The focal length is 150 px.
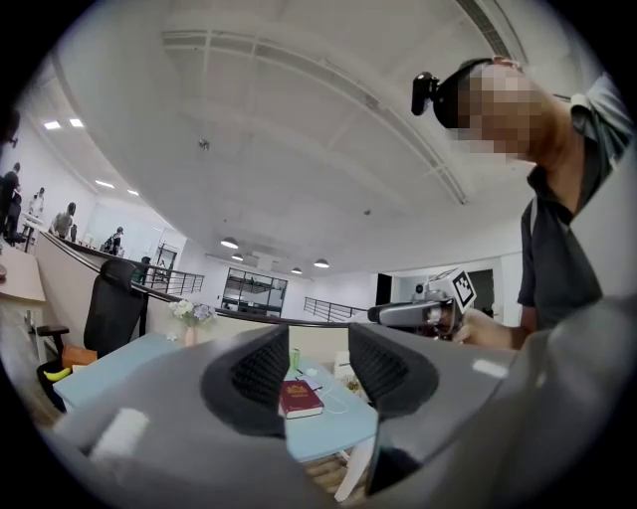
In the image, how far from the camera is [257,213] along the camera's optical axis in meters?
4.142

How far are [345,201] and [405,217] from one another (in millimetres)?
1711

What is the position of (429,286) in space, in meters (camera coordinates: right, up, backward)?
(0.206, -0.067, -0.243)

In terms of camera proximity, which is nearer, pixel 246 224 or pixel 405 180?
pixel 405 180

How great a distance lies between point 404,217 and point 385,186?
1266mm

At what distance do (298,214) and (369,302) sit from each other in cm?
361.8

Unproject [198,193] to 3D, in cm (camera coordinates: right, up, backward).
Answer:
(-318.1, 152.5, -312.8)

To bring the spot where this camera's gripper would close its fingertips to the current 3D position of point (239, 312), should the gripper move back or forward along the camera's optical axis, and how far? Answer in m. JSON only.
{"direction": "forward", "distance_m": 0.860}

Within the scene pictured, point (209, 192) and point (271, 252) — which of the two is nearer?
point (209, 192)

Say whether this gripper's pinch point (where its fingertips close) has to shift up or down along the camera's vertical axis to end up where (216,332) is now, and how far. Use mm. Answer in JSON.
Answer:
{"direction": "down", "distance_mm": 490}

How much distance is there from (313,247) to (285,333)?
576.5cm

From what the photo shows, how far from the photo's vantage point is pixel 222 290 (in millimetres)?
6456

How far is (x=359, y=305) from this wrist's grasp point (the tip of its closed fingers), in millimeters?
5431

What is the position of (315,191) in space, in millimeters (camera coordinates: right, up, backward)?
(-121, 1374, -3262)

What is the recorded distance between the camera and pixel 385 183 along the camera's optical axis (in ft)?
9.185

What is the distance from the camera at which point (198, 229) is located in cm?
426.3

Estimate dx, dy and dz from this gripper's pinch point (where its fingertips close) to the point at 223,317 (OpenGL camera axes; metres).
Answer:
(-0.659, -0.393, -0.745)

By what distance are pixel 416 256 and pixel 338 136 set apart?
122.49 inches

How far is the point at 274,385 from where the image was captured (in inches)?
2.86

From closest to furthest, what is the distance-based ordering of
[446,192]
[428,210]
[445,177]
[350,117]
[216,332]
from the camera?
[216,332]
[350,117]
[445,177]
[446,192]
[428,210]

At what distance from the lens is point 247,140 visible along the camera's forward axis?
2.135 meters

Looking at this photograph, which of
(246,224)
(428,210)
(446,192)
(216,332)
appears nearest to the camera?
(216,332)

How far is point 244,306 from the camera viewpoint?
265.58 inches

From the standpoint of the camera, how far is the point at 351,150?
2244 mm

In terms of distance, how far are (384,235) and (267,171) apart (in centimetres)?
356.4

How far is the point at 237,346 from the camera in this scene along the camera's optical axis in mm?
62
